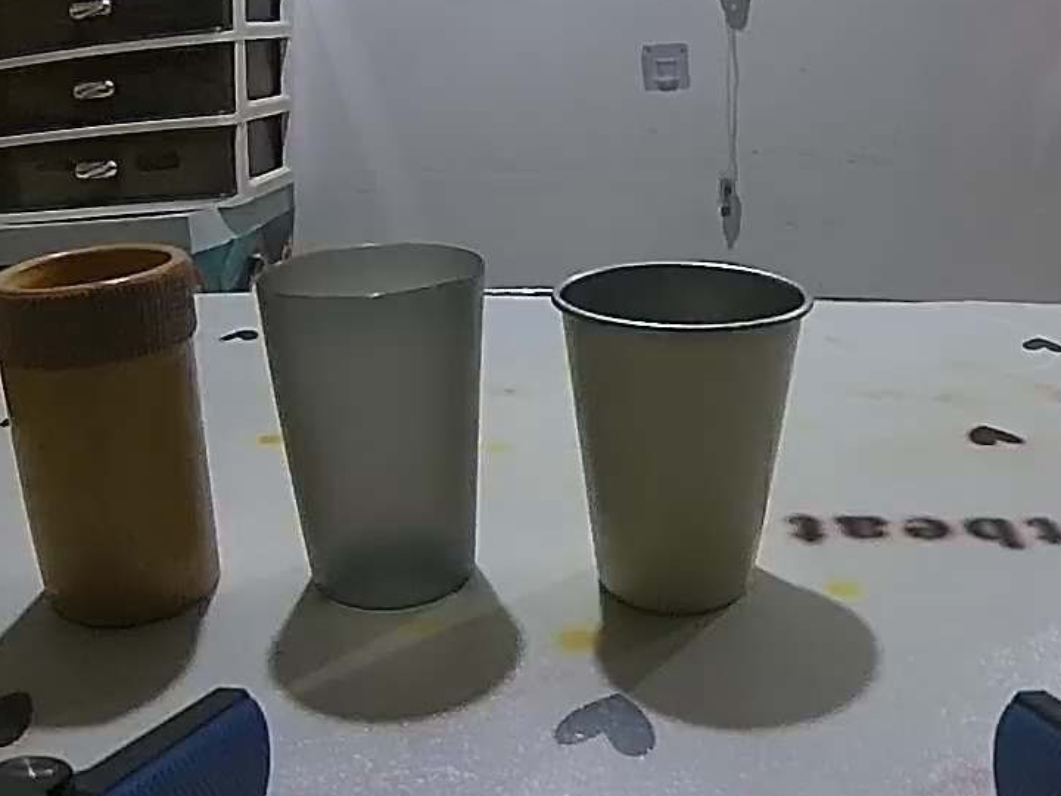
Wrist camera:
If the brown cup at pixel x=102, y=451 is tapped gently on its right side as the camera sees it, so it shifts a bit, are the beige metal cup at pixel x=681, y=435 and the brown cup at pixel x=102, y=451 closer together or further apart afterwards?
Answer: further apart
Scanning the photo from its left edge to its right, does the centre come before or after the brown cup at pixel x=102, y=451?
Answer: after
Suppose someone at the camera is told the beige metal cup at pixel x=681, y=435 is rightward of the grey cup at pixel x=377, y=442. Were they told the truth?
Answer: yes
